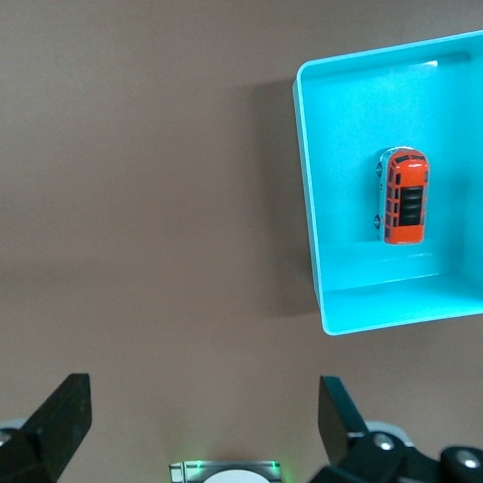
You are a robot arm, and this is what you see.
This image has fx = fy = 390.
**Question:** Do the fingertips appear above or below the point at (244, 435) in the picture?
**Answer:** Above

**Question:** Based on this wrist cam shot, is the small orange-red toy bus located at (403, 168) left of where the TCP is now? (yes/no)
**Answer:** No

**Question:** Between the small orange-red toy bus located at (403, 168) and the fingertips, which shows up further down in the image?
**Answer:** The fingertips

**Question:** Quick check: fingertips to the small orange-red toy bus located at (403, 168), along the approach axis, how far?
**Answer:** 0.317 metres

